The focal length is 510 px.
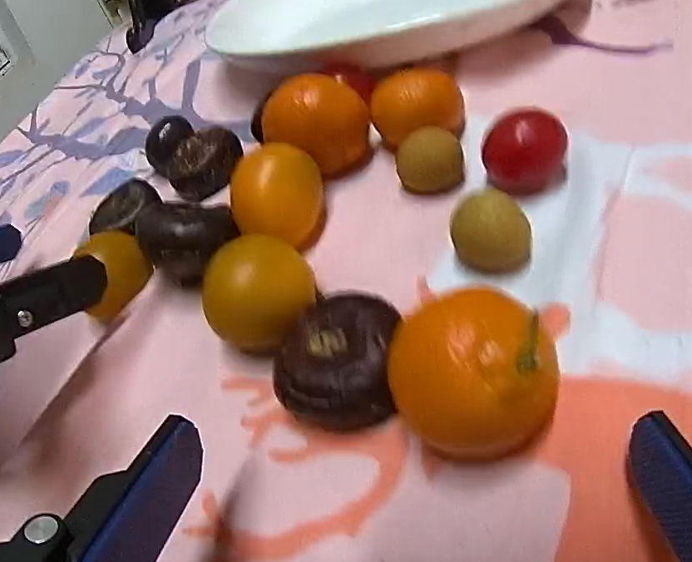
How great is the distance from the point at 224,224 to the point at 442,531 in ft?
0.431

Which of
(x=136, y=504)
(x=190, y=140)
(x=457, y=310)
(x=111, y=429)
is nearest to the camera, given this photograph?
(x=136, y=504)

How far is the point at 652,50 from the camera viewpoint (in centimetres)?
21.0

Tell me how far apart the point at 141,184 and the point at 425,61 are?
155mm

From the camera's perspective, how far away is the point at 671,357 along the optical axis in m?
0.118

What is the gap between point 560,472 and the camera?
11.2 cm

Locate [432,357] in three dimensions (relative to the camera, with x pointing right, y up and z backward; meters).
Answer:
(0.018, -0.017, -0.109)

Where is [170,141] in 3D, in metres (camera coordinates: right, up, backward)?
(-0.095, 0.073, -0.255)

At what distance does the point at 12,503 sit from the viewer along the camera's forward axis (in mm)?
160

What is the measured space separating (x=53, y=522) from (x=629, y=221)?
0.178 m

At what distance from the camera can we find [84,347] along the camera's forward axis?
20.1cm

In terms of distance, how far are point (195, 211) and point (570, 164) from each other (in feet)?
0.476

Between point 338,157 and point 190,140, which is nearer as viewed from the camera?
point 338,157

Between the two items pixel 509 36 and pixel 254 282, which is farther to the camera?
pixel 509 36

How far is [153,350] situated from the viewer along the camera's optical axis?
186mm

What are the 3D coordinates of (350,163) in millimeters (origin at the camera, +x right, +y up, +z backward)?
(1, 49, -210)

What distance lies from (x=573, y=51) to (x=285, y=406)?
22.4cm

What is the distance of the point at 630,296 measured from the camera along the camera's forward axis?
0.442 feet

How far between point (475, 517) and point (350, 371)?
1.95 inches

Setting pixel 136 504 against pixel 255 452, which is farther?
pixel 255 452

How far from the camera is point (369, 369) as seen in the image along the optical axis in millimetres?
132

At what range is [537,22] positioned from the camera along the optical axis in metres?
0.257

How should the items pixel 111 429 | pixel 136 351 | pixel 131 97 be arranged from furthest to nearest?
pixel 131 97 → pixel 136 351 → pixel 111 429
